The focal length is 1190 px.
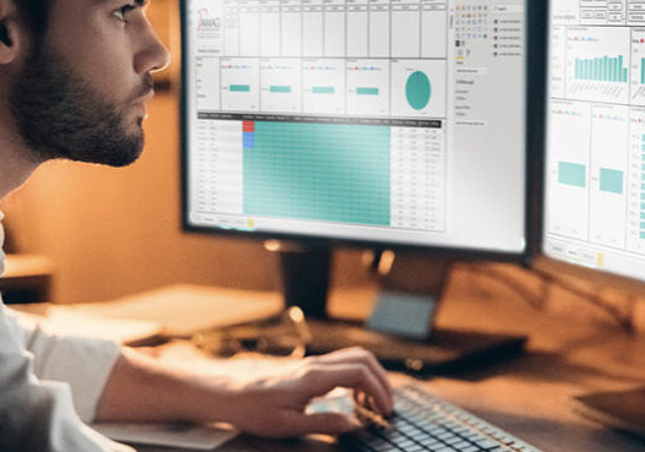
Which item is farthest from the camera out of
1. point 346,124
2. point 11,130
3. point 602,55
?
point 346,124

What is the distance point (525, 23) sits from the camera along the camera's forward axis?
1440 millimetres

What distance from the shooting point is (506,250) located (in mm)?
1519

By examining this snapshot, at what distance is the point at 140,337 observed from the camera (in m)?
1.67

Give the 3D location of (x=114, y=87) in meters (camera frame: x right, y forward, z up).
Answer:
(-0.20, 1.17, 0.14)

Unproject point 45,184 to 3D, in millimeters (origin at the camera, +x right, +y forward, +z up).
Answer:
(-541, 2345, 82)

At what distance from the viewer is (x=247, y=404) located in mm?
1303

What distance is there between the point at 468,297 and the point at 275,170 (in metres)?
0.47

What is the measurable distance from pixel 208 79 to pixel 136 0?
20.6 inches

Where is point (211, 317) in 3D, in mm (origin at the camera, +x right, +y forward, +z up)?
(-168, 1810, -139)

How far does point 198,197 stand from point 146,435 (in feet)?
1.64

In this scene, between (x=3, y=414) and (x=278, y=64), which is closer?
(x=3, y=414)

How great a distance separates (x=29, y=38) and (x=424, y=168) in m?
0.61

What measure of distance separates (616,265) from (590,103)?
0.62ft

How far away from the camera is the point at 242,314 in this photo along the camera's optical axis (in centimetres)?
182

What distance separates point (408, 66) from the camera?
1532mm

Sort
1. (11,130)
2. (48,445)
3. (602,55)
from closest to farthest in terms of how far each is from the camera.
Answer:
(48,445)
(11,130)
(602,55)

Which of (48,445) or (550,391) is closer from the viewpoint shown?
(48,445)

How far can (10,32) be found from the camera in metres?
1.09

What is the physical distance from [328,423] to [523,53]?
0.52 metres

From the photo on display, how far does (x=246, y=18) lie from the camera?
5.41 ft

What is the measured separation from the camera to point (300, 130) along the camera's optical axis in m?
1.63

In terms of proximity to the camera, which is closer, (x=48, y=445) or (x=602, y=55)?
(x=48, y=445)
